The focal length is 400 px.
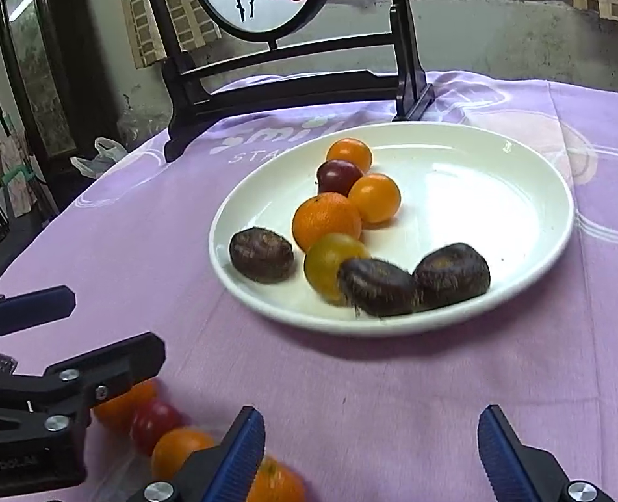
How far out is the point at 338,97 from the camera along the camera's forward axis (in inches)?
18.63

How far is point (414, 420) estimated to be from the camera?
0.558 ft

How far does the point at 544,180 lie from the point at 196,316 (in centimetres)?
26.6

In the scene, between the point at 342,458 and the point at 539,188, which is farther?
the point at 539,188

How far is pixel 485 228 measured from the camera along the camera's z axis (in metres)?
0.25

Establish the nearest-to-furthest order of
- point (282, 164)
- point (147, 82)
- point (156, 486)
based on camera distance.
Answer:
1. point (156, 486)
2. point (282, 164)
3. point (147, 82)

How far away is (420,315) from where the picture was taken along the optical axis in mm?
173

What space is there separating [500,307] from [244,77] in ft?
4.00

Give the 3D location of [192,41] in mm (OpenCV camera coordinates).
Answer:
(-381, -656, 1090)

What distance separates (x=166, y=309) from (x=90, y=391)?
173 mm

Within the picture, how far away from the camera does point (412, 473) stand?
150mm

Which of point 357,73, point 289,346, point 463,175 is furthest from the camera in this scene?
point 357,73

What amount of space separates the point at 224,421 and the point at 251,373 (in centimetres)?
3.2

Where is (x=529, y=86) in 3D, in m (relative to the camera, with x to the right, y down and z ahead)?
(0.271, -0.225, 0.431)

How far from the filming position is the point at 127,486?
0.18 meters

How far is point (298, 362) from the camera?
21.6 cm

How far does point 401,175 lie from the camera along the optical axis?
330 mm

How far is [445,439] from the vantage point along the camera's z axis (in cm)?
15.8

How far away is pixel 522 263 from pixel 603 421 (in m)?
0.11

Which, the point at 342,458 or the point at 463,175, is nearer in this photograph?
the point at 342,458

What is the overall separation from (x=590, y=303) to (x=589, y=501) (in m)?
0.17

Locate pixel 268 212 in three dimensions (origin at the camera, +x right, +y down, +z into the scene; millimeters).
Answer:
(-34, -32, 329)

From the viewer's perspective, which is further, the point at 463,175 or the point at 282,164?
the point at 282,164
